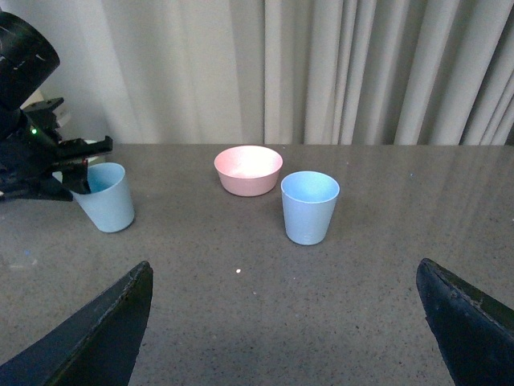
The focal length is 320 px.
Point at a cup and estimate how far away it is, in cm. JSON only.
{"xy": [309, 192], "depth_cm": 46.3}
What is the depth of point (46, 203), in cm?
53.7
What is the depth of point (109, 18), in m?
0.58
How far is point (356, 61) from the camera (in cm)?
61.0
